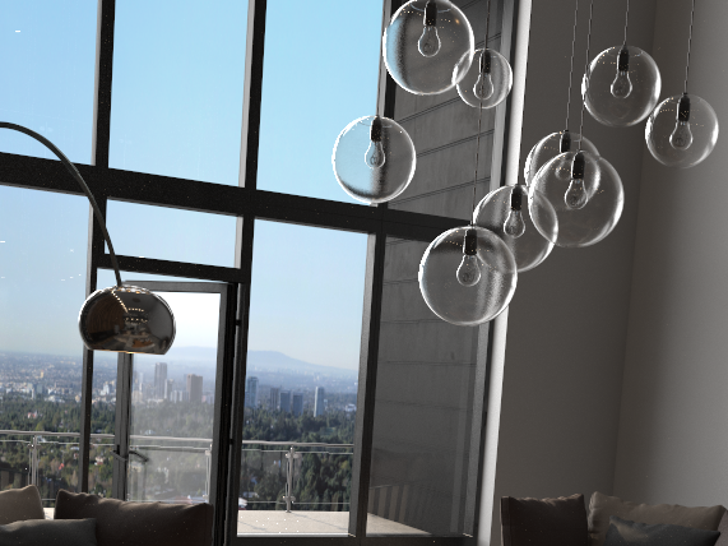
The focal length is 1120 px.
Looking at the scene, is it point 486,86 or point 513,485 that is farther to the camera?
point 513,485

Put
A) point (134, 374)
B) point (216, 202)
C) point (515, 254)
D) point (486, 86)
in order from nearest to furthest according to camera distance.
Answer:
point (515, 254)
point (486, 86)
point (216, 202)
point (134, 374)

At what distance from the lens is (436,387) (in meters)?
7.30

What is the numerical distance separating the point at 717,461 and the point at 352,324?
2398mm

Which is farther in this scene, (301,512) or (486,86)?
(301,512)

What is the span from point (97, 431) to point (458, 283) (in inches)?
834

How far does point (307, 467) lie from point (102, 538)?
2363mm

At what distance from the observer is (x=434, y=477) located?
726cm

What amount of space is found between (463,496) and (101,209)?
116 inches

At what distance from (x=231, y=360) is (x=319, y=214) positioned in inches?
40.3

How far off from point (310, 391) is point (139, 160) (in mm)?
1669

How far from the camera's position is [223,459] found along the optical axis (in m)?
6.67

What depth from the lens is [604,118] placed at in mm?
3280

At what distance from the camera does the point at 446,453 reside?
7.31 meters

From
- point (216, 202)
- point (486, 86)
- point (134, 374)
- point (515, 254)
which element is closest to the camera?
point (515, 254)

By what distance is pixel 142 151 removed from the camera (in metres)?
6.62

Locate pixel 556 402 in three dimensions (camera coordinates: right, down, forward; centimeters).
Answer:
(128, 85, 736)

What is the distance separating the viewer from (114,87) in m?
6.57

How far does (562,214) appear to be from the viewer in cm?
279

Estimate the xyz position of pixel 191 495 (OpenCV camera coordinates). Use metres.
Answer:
(-1.06, 1.35, 6.76)

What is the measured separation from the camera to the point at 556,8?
295 inches

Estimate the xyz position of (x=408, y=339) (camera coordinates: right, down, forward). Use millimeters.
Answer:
(287, 430, 7240)

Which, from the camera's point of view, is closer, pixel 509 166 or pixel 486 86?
pixel 486 86
